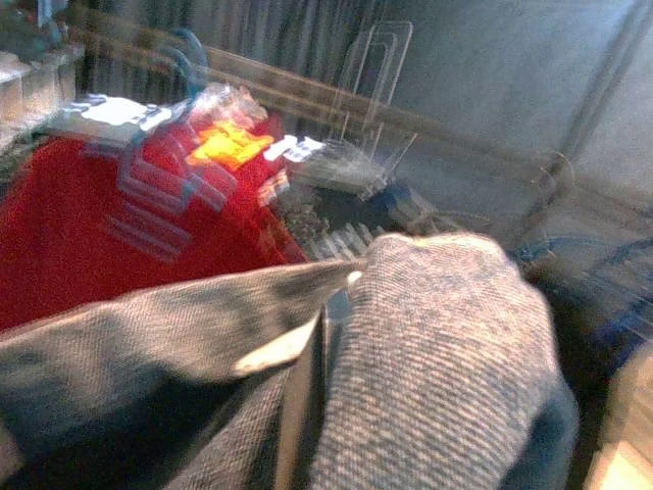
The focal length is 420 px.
Input: Any cloth in view? (yes/no)
Output: yes
